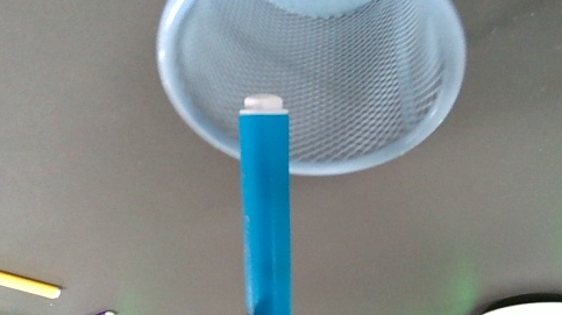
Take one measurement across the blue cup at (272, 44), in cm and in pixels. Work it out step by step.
True size ≈ 8.4 cm
Edge pixels: (156, 44), (466, 44)
Apparent size = 466 − 156 = 310 px
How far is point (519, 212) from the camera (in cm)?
35.7
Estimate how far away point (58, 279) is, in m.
0.587
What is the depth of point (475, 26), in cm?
22.2
